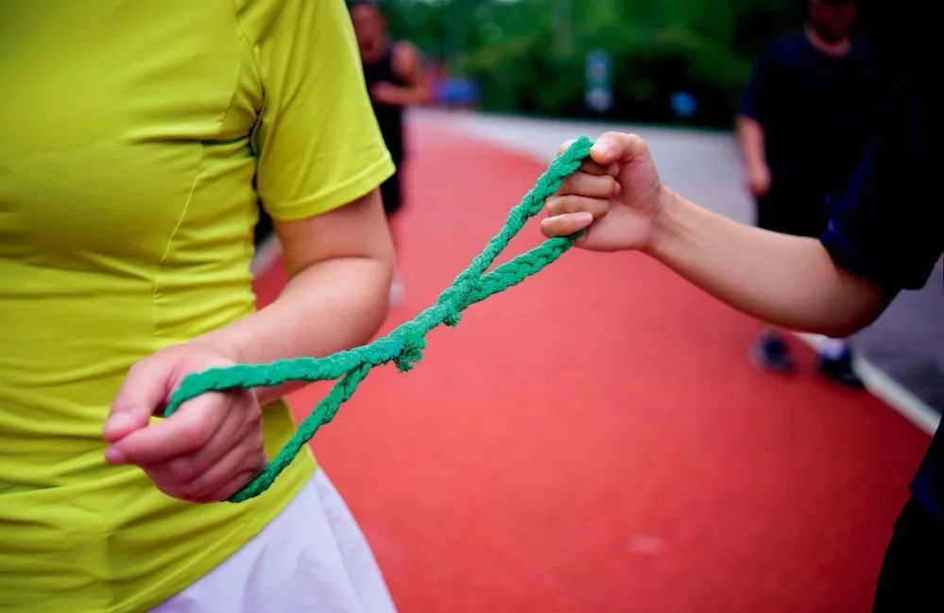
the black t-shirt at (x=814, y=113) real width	0.49 m
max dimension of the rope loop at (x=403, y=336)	0.46 m
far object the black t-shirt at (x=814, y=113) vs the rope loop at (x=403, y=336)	The black t-shirt
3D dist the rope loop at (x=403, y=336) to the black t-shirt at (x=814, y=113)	2.67 m
